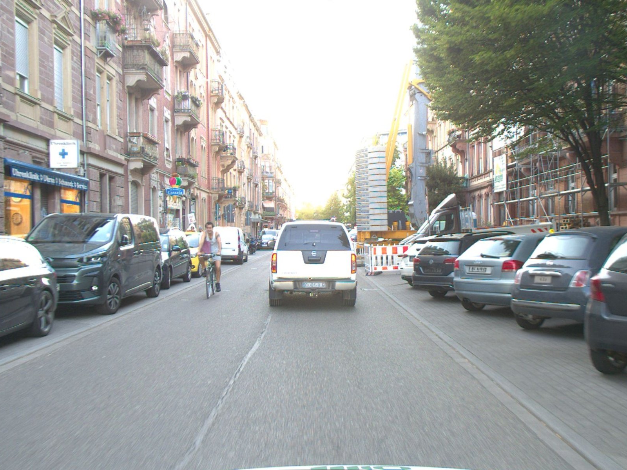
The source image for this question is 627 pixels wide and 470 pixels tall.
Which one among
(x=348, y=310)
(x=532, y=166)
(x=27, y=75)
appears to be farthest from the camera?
(x=532, y=166)

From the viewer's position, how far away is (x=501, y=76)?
12566 millimetres

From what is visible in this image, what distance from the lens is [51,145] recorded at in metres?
18.8

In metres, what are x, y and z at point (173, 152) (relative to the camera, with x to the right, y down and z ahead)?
(-7.79, -4.34, 35.32)

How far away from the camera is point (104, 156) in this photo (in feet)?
75.2

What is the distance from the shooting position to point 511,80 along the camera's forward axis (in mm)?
13460

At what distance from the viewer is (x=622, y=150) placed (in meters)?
24.4

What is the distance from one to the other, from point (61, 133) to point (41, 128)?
148 centimetres

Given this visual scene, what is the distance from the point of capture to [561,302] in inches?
346

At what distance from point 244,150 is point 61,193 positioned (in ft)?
172

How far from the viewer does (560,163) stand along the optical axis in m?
31.0

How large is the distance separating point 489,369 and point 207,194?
41181 mm

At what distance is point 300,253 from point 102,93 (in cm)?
1470

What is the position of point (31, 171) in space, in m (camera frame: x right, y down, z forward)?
(-7.61, -1.65, 17.28)

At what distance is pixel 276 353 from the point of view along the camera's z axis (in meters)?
7.95

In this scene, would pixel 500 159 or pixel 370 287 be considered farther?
pixel 500 159

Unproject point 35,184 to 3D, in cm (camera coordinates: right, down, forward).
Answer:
(-782, -136, 1796)

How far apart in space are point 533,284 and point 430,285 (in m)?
5.04

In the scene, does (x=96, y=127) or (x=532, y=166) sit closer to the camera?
(x=96, y=127)

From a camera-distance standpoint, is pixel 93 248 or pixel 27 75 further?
pixel 27 75

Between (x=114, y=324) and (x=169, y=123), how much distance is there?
84.8 ft

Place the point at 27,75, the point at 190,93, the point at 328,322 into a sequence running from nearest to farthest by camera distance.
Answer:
1. the point at 328,322
2. the point at 27,75
3. the point at 190,93

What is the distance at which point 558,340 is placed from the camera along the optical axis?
858cm
